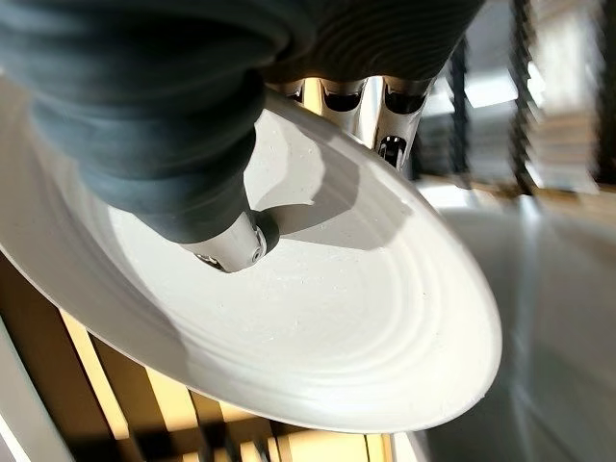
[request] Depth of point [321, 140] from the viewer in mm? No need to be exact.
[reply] 82 millimetres
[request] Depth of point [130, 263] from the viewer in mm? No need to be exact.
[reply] 174 millimetres
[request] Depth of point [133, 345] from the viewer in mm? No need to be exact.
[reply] 183 millimetres
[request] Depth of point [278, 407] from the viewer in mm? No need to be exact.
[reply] 197 millimetres
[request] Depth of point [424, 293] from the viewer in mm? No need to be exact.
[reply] 134 millimetres
